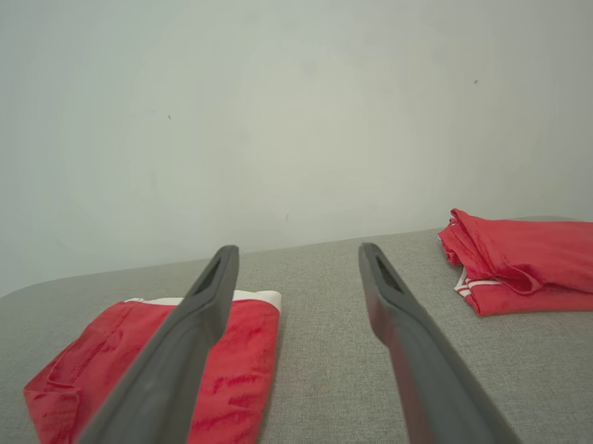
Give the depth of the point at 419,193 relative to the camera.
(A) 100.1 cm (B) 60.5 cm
B
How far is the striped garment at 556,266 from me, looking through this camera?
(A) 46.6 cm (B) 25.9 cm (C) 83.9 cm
B
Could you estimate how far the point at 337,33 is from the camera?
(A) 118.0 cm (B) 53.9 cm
B
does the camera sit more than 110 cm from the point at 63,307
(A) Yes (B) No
B
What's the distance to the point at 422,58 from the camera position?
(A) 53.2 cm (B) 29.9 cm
A
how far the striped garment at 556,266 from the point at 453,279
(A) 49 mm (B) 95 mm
B
